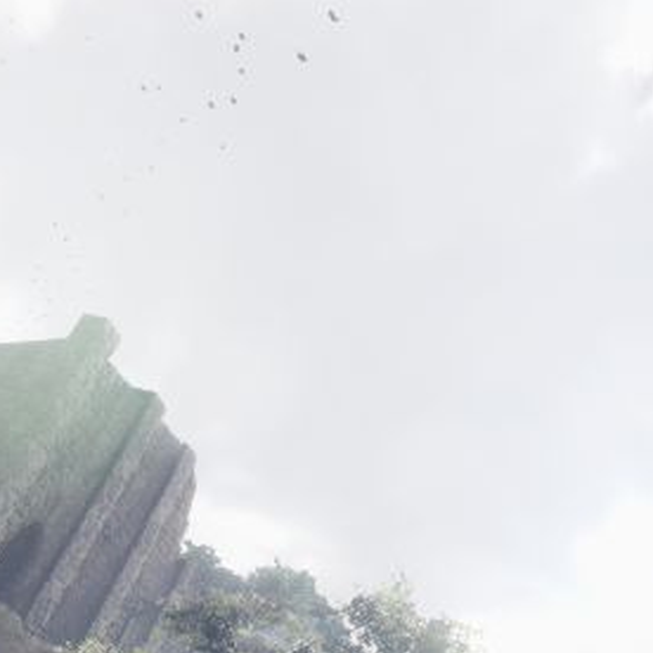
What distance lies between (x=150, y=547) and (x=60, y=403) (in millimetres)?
10300

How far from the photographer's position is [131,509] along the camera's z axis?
1383 inches

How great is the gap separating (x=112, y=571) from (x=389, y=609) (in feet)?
91.7

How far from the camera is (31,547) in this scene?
29.8 metres

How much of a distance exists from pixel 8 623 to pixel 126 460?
1192 cm

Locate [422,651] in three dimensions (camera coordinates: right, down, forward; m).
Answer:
(1.30, 4.50, 9.83)

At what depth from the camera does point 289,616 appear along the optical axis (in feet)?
37.2

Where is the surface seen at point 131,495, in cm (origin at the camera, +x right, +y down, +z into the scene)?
(-921, 813, 3502)

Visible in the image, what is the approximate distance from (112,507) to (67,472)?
3.26 m

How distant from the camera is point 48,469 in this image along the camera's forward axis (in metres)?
30.0

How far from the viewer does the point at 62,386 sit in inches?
1180

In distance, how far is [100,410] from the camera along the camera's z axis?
32501mm

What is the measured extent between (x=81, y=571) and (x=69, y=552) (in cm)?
186

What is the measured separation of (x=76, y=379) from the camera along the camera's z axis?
30.5 metres

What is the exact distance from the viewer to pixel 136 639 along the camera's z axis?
1443 inches

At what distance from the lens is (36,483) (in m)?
29.5

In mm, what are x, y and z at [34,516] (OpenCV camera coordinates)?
(-11589, 7685, 29486)
